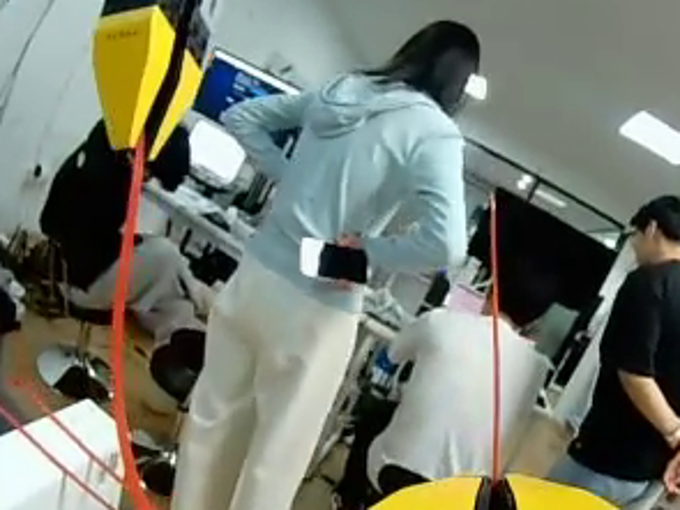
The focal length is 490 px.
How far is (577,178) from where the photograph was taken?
5150 millimetres

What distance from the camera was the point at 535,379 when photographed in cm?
135.0

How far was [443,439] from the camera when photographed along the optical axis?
1.216m

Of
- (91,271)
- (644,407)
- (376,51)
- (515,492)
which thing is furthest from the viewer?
(376,51)

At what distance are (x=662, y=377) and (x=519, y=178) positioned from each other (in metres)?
4.770

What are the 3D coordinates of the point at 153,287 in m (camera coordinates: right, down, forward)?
(-0.639, 0.100, 1.554)

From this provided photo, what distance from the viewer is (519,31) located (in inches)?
113.49

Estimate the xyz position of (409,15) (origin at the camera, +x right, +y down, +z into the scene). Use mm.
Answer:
(463, -2008, 3724)

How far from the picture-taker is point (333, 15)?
4.633 metres

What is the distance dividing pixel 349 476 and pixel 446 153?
4.426 ft

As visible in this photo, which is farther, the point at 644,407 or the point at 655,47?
the point at 655,47

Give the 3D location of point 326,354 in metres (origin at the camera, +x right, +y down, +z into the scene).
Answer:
(-0.034, 0.202, 0.999)

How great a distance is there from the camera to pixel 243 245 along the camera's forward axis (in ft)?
6.518

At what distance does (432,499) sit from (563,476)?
53.57 inches

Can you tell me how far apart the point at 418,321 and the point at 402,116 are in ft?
2.147

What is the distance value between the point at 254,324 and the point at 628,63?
2626mm

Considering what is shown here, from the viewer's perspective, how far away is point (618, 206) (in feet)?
16.609

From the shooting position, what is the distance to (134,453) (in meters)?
1.560

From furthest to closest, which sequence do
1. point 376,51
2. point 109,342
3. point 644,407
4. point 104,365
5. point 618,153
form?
point 376,51 > point 618,153 > point 109,342 > point 104,365 > point 644,407

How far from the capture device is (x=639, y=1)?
177.5 centimetres

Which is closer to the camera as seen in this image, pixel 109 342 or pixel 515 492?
pixel 515 492

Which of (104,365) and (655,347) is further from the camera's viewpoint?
(104,365)

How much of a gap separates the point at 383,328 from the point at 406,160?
3.219 ft
